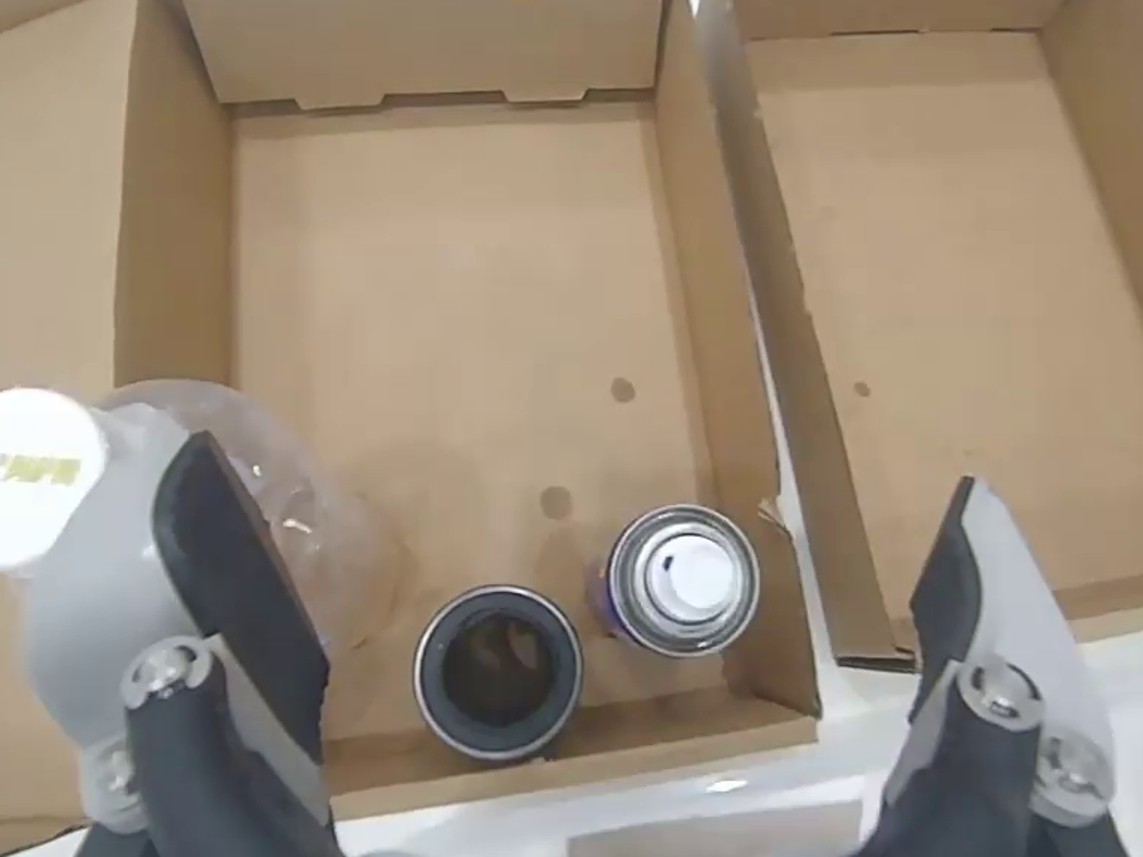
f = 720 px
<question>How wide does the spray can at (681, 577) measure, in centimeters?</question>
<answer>4.4 cm.</answer>
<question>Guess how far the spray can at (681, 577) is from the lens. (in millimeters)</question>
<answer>184 mm.</answer>
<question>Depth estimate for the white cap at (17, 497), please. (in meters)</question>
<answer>0.108 m.</answer>
